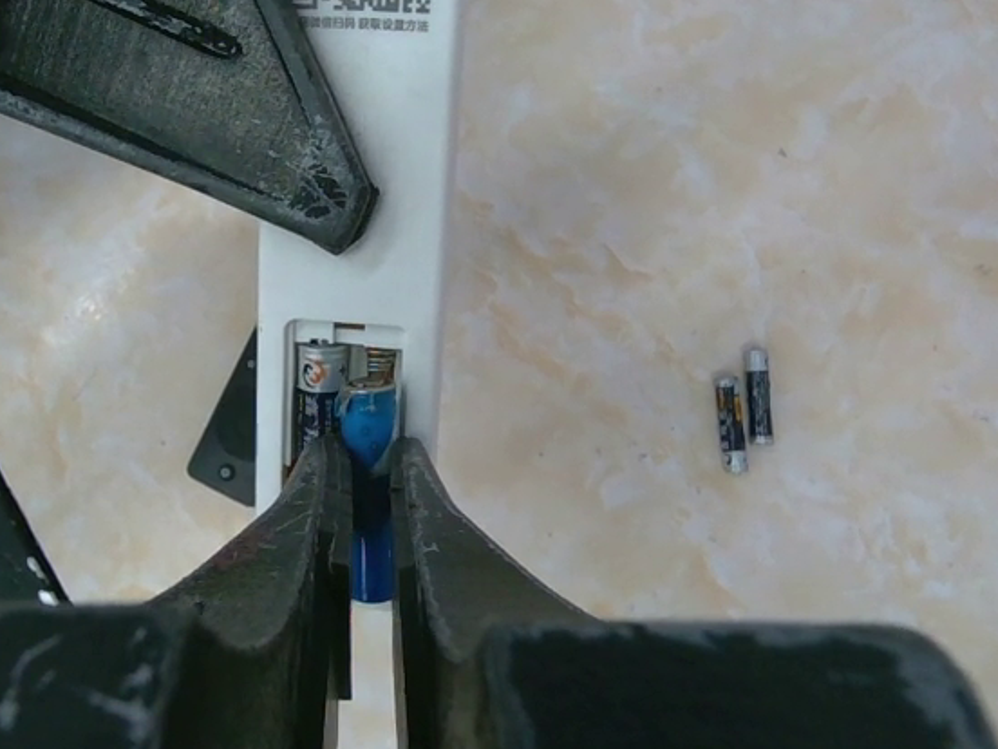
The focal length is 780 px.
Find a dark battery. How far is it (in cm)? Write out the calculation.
Pixel: (729, 404)
Opposite edges: (725, 376), (736, 473)
Size in pixels = sqrt((736 - 725)^2 + (473 - 376)^2) = 98 px
True size ≈ 4.3 cm
Distance from the camera = focal length * true size / size in pixels = 780 * 4.3 / 98 = 34.2 cm
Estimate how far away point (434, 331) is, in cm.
14.6
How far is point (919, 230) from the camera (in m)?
0.352
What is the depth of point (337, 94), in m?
0.137
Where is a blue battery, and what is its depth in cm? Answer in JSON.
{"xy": [367, 398], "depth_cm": 14.7}
